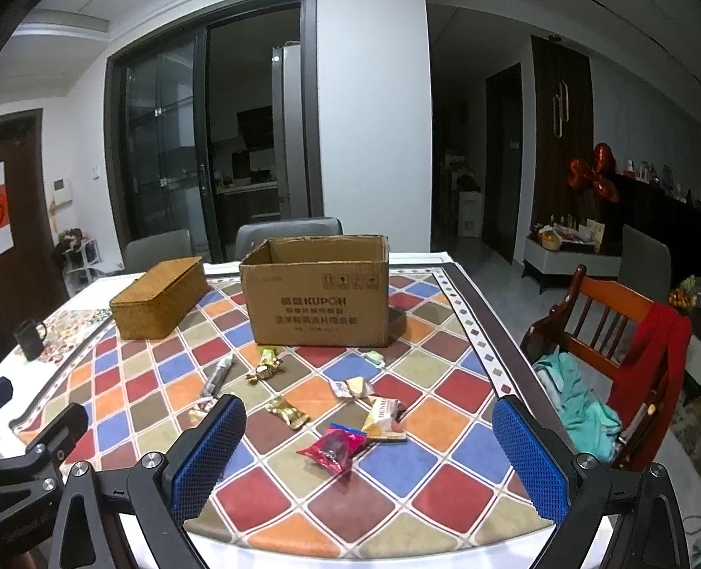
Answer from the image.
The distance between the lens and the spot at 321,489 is 0.26 m.
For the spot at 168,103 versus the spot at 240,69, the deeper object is the spot at 240,69.
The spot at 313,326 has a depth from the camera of 0.48 m.
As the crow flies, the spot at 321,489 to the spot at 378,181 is 1.50 m.
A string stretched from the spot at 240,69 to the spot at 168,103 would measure 2.17 m.
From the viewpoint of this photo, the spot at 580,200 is 2.07 m away.
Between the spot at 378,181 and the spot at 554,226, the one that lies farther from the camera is the spot at 554,226.
